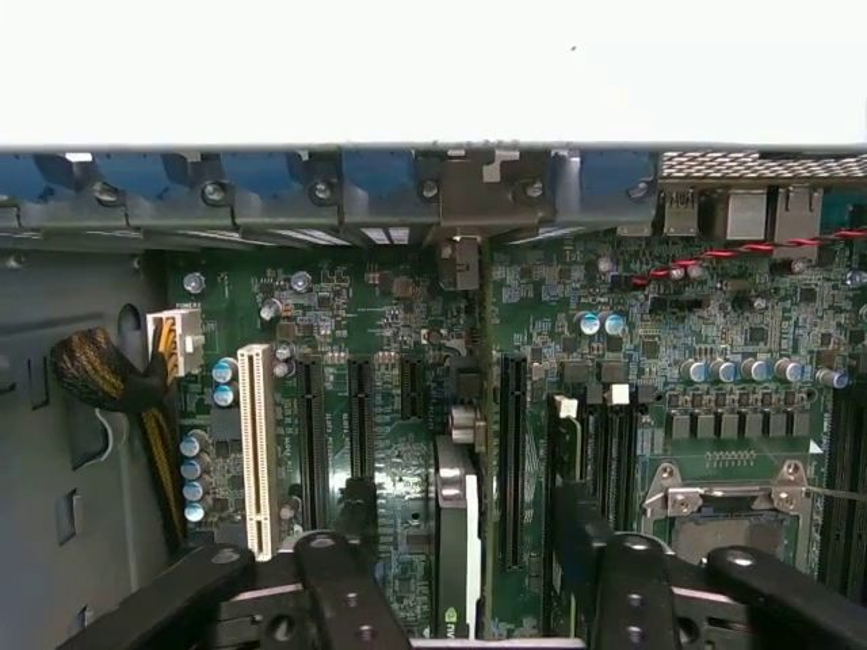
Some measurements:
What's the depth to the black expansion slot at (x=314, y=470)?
21.7 cm, roughly.
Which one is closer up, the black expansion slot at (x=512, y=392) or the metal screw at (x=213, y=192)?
It's the metal screw.
